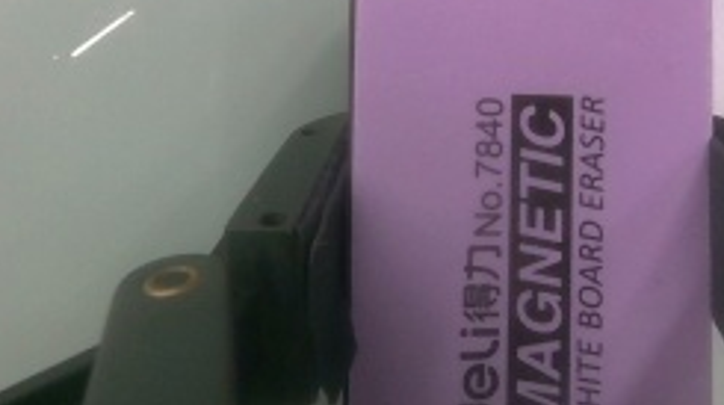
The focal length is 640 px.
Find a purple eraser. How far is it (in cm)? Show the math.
Position in the image: (533, 4)
Opposite edges: (353, 169), (704, 169)
Size in pixels = 704 − 353 = 351 px
Real size ≈ 4.3 cm
Distance from the camera = focal length × real size / size in pixels = 640 × 4.3 / 351 = 7.8 cm
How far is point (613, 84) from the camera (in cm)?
7.8
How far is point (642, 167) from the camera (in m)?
0.08
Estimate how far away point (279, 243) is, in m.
0.06
